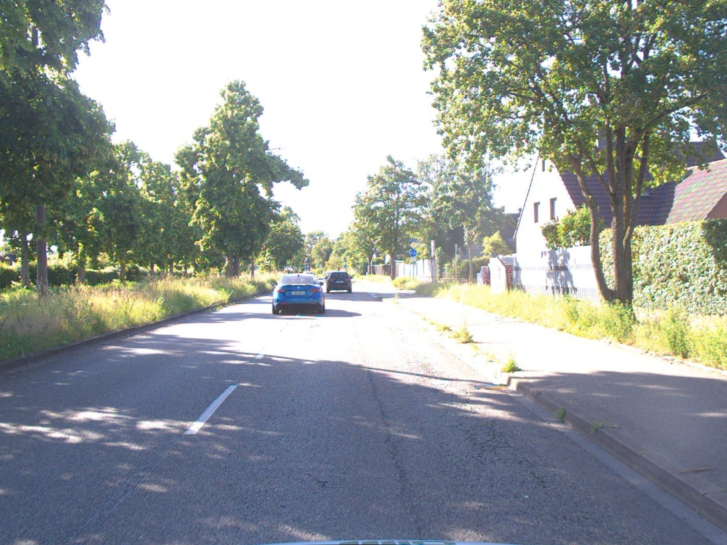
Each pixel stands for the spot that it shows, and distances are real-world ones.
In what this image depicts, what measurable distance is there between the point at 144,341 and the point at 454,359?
7.35 m

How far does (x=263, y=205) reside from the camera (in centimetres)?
4967

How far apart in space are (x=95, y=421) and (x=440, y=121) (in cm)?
1212

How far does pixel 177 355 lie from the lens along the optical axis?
13539 mm

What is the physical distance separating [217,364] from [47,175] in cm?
518

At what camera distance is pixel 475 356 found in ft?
42.4

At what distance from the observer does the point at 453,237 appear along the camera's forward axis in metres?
76.8

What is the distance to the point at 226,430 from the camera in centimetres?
714

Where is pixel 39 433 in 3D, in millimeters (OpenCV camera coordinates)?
(-3122, 1476, 7064)

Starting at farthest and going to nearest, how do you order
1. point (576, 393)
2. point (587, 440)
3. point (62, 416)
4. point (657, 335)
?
point (657, 335) > point (576, 393) > point (62, 416) > point (587, 440)

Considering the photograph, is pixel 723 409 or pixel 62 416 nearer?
pixel 723 409

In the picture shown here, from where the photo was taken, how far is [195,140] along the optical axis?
47527mm

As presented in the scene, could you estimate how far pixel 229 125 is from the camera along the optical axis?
47.6m

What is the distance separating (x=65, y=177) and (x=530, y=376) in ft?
34.3

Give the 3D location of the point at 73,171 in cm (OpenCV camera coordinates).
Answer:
(-603, -200, 1521)

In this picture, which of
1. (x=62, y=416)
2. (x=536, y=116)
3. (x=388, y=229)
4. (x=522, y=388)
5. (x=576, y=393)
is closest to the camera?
(x=62, y=416)

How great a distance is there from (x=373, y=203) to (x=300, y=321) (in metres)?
47.6

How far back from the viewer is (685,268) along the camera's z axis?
1833 centimetres

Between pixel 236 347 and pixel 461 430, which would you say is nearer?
pixel 461 430

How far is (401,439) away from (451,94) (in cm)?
1078

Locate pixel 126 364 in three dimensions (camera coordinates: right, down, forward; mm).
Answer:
(-4030, 1480, 12425)

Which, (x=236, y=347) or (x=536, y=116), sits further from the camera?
(x=536, y=116)

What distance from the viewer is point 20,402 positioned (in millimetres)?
8876
